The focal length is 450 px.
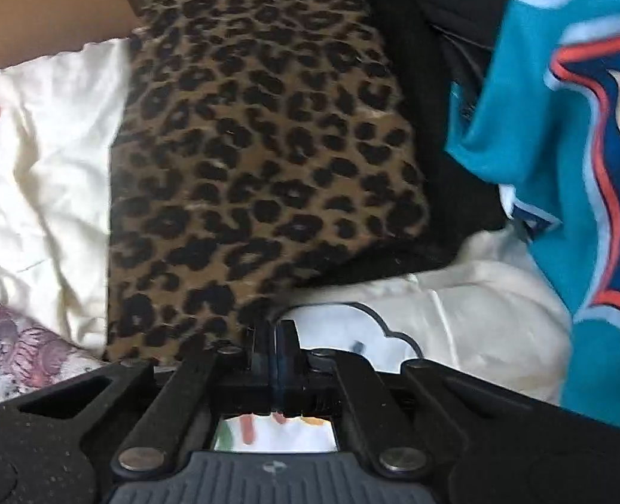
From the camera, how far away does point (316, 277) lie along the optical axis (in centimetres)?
25.7

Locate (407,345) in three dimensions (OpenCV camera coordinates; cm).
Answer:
(5.8, 5.5, 25.4)

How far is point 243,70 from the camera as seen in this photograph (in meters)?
0.265

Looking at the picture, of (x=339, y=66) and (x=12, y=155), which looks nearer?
(x=339, y=66)

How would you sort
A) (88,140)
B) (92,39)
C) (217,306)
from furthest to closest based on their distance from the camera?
(92,39) → (88,140) → (217,306)

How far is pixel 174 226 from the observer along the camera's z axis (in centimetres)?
24.7

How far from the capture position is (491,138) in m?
0.245

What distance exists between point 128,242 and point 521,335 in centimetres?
24.8

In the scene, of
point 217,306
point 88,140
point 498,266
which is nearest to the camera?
point 217,306

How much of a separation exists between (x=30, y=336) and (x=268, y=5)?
302 mm

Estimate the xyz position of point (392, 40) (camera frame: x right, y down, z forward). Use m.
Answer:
(0.065, -0.159, 0.306)

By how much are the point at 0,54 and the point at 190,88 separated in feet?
1.094

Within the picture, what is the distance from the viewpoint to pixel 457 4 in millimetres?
312

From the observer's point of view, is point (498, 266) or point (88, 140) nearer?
point (498, 266)

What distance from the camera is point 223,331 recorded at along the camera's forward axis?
229mm

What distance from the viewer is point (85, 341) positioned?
0.841 feet

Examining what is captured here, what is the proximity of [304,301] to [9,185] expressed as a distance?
28.4 centimetres

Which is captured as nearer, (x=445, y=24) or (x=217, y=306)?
(x=217, y=306)

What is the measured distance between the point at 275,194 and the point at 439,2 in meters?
0.223

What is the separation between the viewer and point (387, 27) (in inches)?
12.17

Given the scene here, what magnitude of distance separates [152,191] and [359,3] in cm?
21.5

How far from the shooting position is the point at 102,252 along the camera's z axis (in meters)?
0.291

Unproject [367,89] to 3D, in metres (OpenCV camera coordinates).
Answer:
(0.040, -0.107, 0.279)
